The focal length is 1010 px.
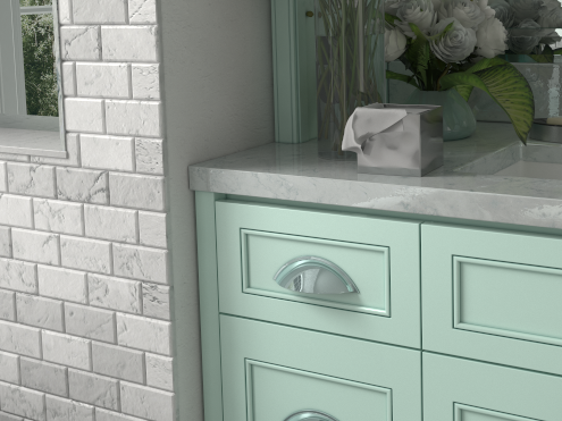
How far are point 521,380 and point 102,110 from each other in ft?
2.82

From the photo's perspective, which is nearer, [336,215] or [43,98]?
[336,215]

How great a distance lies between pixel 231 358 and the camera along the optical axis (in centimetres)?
188

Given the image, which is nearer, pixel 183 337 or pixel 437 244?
pixel 437 244

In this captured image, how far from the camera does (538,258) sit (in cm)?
152

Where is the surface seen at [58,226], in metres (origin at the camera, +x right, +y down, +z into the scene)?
(-0.43, 0.03, 1.94)

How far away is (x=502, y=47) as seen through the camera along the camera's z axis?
200 cm

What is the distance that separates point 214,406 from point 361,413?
0.32 m

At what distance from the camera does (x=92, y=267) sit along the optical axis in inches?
75.4

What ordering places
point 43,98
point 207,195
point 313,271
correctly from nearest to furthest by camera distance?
point 313,271, point 207,195, point 43,98

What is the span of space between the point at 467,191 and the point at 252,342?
0.52 meters

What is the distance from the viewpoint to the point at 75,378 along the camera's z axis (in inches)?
78.7

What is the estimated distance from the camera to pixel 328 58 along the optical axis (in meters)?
1.81

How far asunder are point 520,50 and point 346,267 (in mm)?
769

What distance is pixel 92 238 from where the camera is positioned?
191cm

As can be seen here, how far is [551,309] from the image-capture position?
1.54 m

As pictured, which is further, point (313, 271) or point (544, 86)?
point (544, 86)

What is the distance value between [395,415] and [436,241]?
1.04 ft

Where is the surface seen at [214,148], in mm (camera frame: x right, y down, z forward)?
(-127, -118, 1899)

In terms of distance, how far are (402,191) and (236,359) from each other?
1.59ft

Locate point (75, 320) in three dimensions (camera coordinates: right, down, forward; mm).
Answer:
(-397, 211, 1967)

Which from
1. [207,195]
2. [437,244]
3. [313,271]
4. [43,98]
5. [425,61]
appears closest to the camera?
[437,244]

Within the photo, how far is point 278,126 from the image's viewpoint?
206 centimetres
